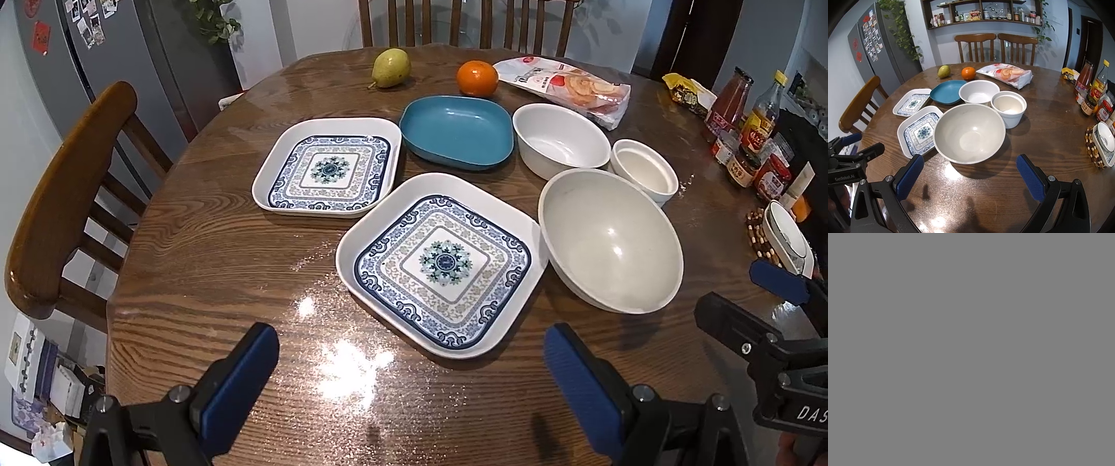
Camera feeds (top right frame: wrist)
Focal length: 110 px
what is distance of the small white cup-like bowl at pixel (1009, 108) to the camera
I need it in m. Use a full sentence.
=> From the lens, the small white cup-like bowl at pixel (1009, 108) is about 0.287 m away.
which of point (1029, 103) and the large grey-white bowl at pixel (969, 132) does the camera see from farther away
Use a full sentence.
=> Between point (1029, 103) and the large grey-white bowl at pixel (969, 132), the greater distance from the camera belongs to point (1029, 103).
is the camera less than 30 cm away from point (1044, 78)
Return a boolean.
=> false
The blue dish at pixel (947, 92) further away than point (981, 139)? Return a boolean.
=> true
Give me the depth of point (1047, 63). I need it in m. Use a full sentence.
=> The range from the camera to point (1047, 63) is 1.046 m.
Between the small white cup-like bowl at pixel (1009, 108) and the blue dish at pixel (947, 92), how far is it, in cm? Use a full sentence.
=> The segment joining the blue dish at pixel (947, 92) and the small white cup-like bowl at pixel (1009, 108) has a length of 23.2 cm.
